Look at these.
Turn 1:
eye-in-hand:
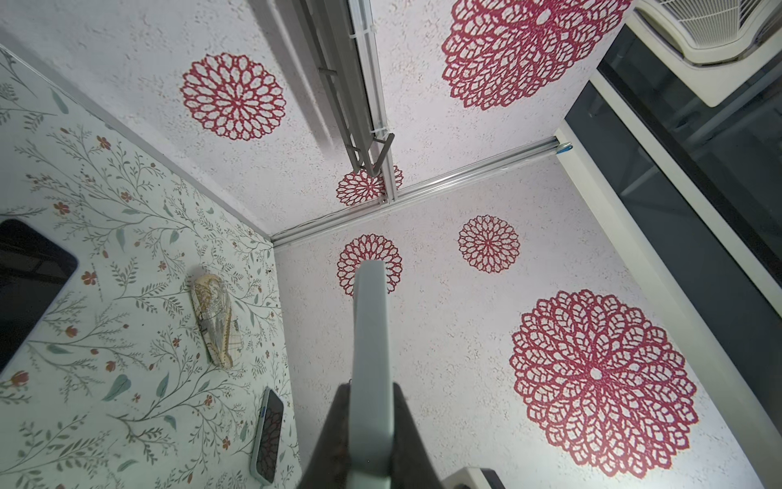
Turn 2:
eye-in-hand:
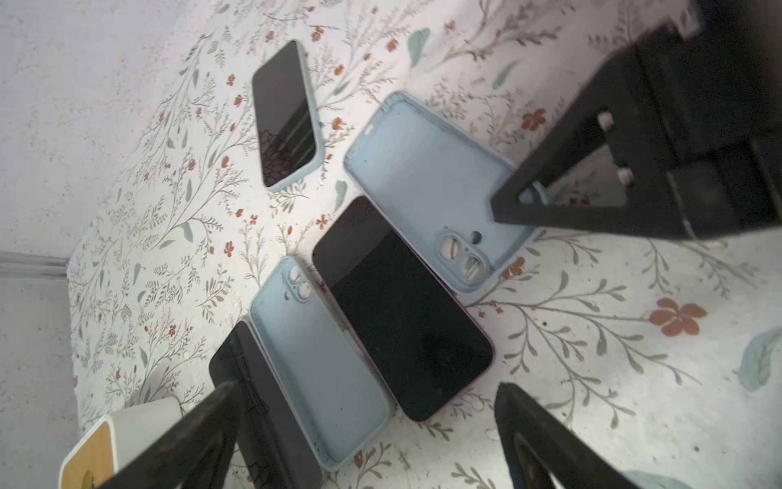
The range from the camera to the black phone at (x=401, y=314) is 19 cm.
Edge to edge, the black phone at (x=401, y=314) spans 7 cm.
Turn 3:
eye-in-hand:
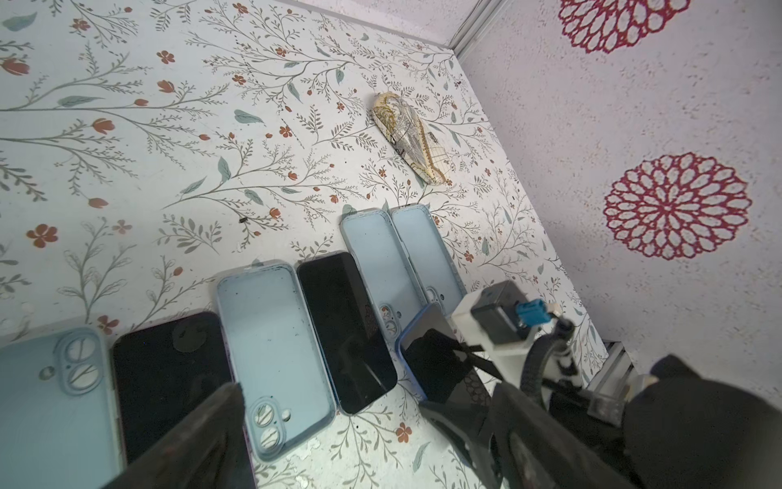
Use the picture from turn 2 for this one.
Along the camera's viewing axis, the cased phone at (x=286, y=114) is 27 cm out.
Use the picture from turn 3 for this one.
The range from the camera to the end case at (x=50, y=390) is 18 cm.
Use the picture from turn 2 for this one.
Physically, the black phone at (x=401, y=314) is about 15 cm in length.
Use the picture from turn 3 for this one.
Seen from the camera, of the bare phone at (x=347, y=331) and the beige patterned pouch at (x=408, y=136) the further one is the beige patterned pouch.
